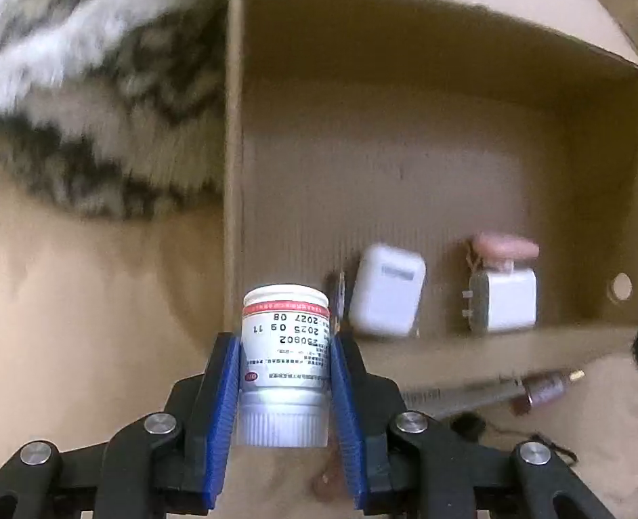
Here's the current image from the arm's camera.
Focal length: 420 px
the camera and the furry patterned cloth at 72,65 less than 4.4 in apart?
nope

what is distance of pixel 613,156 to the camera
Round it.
10 in or so.

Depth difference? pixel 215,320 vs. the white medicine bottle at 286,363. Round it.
Around 5 in deeper.

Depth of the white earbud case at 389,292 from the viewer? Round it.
Its depth is about 10 in.

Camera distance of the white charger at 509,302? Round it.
That's 10 in.

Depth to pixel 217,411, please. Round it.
Pixel 217,411 sits about 3 in away.

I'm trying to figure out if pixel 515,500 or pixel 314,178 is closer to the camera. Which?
Pretty sure it's pixel 515,500.

